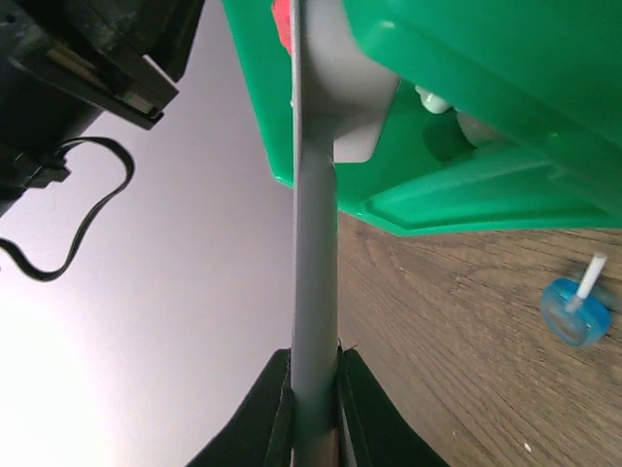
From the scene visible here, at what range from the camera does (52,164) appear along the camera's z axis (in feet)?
0.534

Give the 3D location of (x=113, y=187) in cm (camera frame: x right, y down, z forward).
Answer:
(-26.0, -6.1, 50.1)

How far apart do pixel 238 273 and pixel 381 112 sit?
0.510 meters

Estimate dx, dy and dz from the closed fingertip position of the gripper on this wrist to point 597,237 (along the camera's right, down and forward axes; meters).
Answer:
(0.086, -0.033, 0.018)

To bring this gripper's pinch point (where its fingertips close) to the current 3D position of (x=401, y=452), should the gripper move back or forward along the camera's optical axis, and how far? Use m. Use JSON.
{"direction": "back", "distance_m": 0.044}

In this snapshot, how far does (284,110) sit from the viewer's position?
0.145 meters

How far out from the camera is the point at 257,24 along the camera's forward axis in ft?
0.475

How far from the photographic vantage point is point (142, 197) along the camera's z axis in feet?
1.684

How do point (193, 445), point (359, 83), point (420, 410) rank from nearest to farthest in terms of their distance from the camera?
point (359, 83) < point (420, 410) < point (193, 445)

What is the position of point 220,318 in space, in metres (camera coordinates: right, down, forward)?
(-0.138, 0.132, 0.586)

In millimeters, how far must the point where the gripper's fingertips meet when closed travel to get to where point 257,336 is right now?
538

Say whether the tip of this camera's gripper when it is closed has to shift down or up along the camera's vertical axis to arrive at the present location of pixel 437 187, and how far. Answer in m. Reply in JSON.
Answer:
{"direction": "up", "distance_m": 0.048}

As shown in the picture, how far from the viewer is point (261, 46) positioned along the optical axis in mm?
144

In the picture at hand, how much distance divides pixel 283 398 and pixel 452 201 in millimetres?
75

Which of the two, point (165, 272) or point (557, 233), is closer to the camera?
point (557, 233)

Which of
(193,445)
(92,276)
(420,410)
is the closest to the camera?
(420,410)

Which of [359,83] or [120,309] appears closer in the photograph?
[359,83]

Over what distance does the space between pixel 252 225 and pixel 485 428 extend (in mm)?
415

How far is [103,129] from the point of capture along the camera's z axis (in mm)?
483

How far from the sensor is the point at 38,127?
14.7 centimetres

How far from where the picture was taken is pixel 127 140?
1.616 feet

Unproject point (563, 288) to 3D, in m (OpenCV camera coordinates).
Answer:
(0.083, 0.018, 0.123)

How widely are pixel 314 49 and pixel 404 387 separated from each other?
31.2cm

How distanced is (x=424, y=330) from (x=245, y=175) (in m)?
0.368

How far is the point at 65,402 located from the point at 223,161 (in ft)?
1.378

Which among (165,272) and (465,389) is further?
(165,272)

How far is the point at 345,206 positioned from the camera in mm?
154
